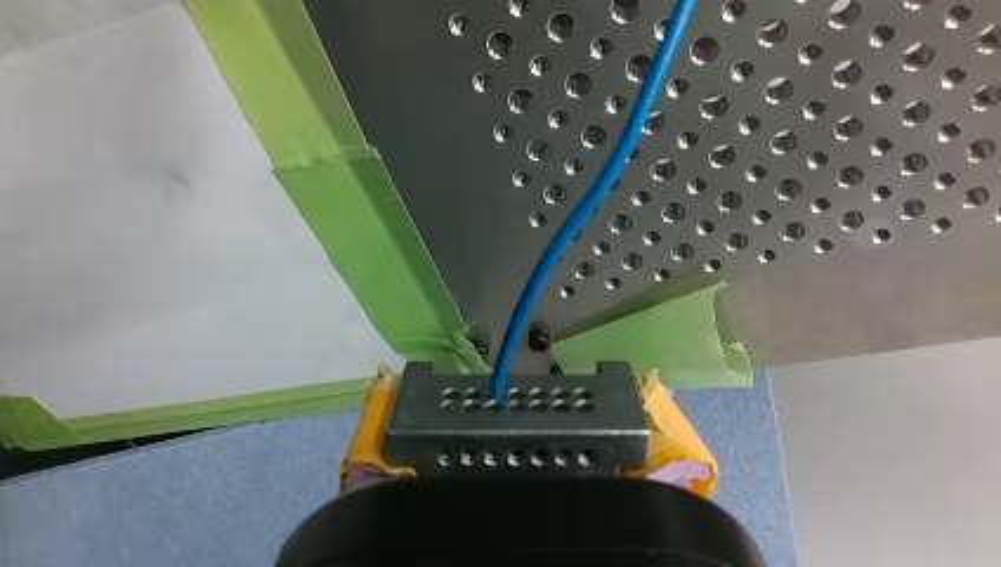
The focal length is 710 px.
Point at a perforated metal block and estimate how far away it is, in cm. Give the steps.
Position in the image: (565, 428)
Edges: (393, 418), (643, 418)
Span in the image = 643 - 393 = 250 px
Physical span: about 3.9 cm
Distance = focal length * physical span / span in the image = 710 * 3.9 / 250 = 11.1 cm
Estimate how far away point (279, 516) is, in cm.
45.4
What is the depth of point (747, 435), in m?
0.407
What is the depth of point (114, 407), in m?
0.419
